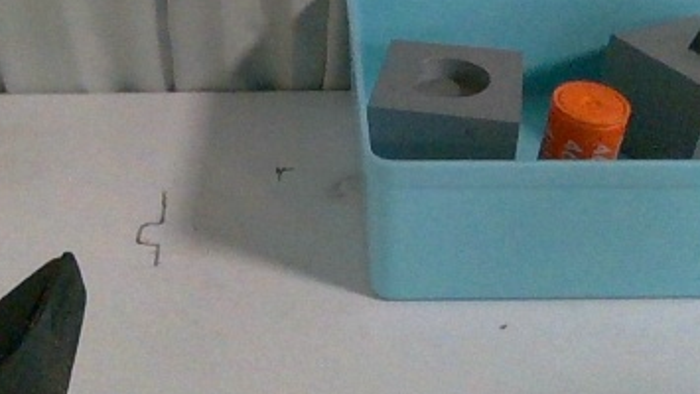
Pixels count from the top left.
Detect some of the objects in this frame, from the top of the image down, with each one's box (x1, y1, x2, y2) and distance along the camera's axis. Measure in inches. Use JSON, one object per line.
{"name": "gray foam block", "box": [367, 39, 525, 160], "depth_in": 18.0}
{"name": "orange pill bottle", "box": [538, 81, 631, 160], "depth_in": 18.0}

